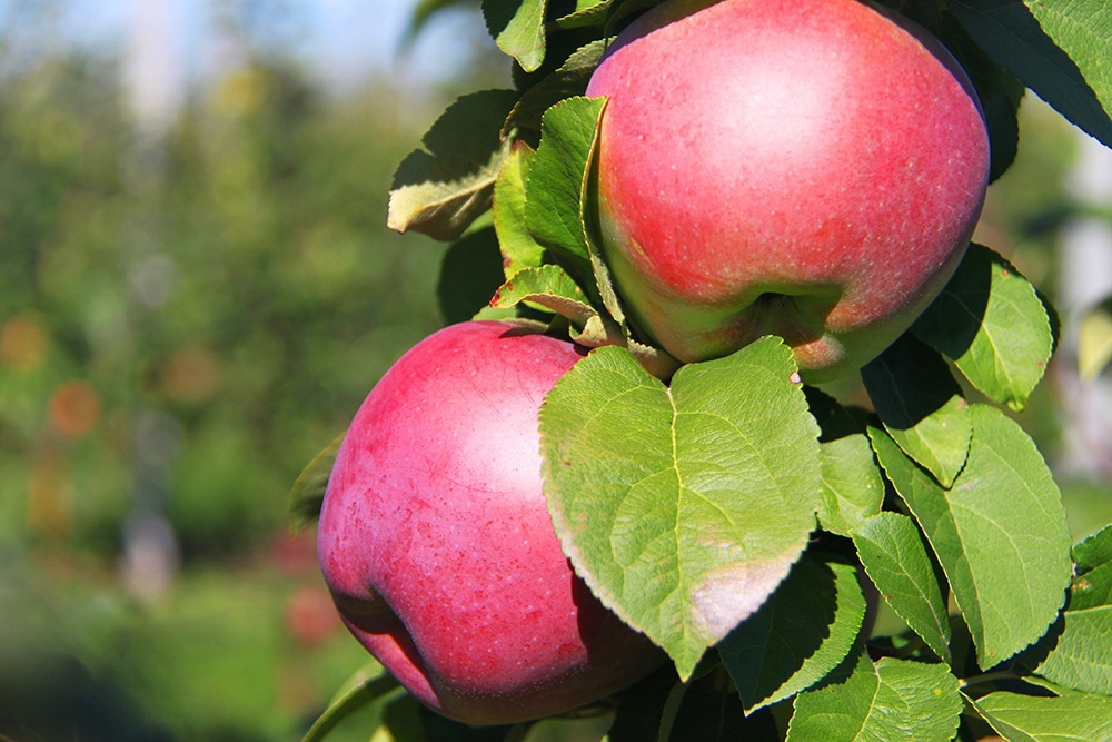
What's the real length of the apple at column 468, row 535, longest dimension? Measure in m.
Approximately 0.080 m.
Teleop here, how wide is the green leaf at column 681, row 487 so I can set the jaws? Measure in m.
About 0.055 m across.
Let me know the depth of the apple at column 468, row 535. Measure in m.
That's 0.344 m.
